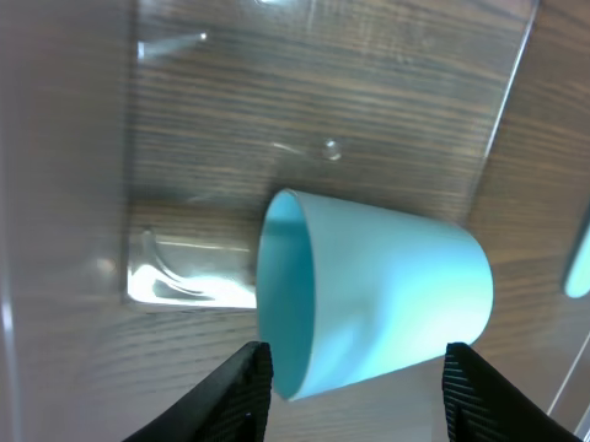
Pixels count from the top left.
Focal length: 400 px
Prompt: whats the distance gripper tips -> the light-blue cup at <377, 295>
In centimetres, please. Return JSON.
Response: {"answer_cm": 4.1}

